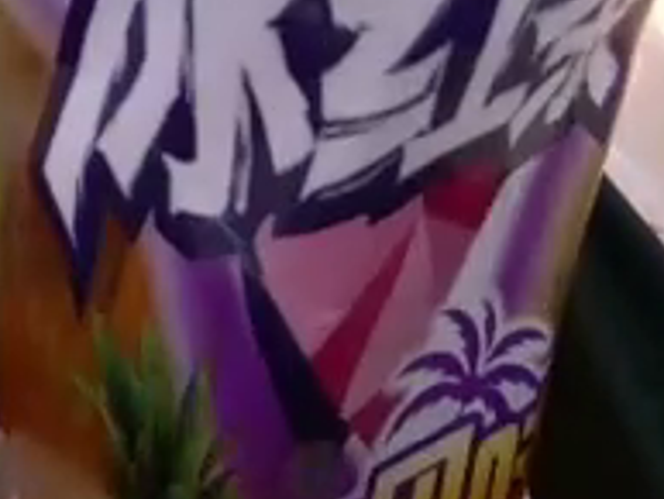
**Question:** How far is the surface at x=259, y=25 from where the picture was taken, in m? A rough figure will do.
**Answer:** 0.07 metres.

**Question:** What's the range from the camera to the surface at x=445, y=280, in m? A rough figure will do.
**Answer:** 0.08 metres.

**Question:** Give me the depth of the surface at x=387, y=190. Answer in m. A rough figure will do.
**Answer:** 0.07 metres.

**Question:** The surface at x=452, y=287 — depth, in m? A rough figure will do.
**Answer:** 0.08 metres.

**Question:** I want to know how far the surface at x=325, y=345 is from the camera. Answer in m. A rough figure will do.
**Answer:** 0.08 metres.

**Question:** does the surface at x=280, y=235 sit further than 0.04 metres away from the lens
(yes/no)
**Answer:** Yes.

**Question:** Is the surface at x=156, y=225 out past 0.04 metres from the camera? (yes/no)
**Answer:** Yes.

